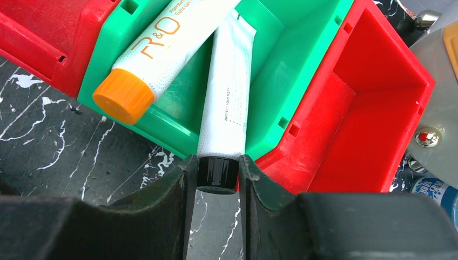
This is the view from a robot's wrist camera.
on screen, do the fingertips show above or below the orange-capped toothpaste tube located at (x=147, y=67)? below
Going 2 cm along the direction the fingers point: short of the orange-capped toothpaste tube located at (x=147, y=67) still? yes
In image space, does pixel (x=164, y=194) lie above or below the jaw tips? below
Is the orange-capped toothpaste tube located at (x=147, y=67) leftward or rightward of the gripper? left
